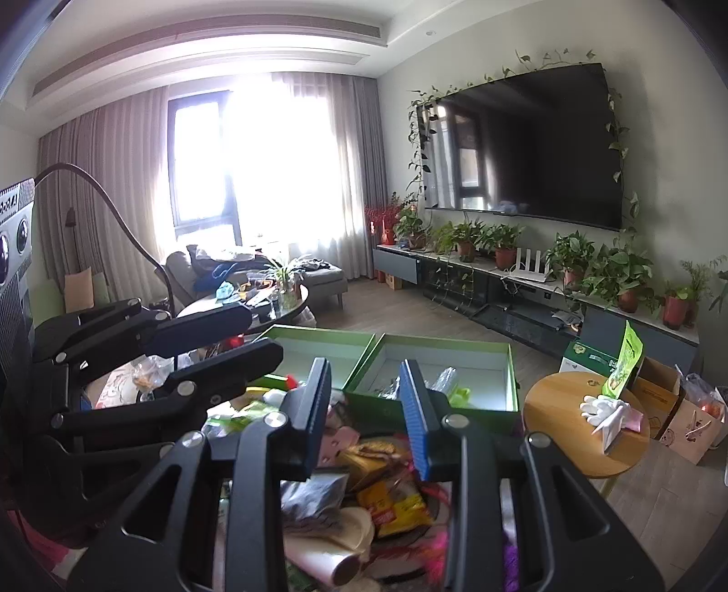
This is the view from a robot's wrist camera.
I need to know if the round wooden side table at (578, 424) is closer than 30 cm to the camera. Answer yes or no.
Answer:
no
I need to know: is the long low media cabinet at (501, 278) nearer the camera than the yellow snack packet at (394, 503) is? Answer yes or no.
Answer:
no
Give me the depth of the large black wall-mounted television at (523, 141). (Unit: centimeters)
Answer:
127.7 cm
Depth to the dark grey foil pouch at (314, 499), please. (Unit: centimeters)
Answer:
22.9 cm
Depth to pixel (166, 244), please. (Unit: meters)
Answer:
2.073 m
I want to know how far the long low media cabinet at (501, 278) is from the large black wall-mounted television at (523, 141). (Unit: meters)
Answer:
0.858 m
